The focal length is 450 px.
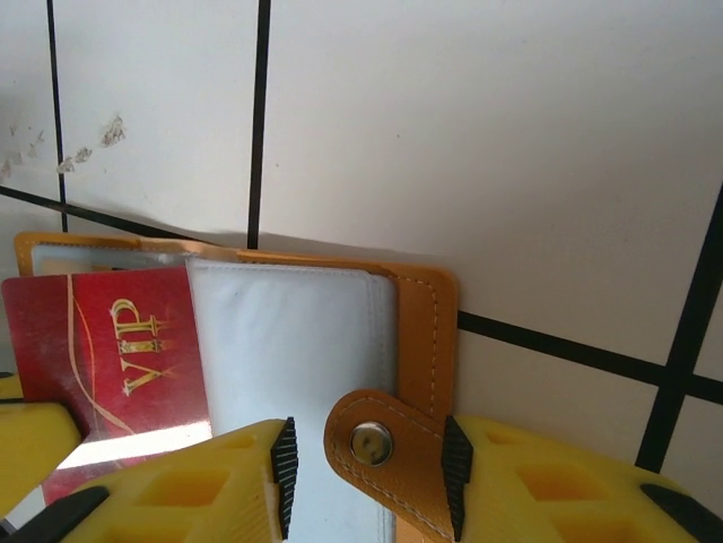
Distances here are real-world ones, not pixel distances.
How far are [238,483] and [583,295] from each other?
67 mm

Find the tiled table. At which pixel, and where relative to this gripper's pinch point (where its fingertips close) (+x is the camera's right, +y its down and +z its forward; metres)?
[452,136], offset (0.016, -0.062, -0.004)

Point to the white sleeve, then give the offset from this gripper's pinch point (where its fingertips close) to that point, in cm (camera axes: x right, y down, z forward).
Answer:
[284, 338], offset (-2.1, -1.9, 1.8)

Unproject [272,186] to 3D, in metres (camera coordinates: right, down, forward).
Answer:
(-0.023, -0.023, 0.115)

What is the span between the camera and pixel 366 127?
3.89 inches

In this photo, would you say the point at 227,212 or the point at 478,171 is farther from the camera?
the point at 227,212

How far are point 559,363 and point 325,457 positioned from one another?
2.39 inches

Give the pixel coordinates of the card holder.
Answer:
[423, 328]

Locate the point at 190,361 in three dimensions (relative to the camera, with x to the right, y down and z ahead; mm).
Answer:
(-50, 25, 130)

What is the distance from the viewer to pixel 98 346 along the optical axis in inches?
5.12

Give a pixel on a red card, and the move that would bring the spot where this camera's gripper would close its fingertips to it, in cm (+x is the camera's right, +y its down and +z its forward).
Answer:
(113,351), offset (-7.5, -1.2, 3.7)

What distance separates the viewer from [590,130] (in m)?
0.077

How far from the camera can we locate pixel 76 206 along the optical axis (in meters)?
0.167

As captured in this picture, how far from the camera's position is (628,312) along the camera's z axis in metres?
0.079

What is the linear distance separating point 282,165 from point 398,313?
0.048 m

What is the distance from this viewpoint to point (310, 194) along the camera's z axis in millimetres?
110

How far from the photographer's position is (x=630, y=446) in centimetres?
8.2

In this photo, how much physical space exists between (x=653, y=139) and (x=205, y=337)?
11.3 cm

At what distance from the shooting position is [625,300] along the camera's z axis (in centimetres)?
7.8

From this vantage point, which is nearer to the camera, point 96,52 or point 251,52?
point 251,52

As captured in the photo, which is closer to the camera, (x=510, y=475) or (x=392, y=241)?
(x=510, y=475)
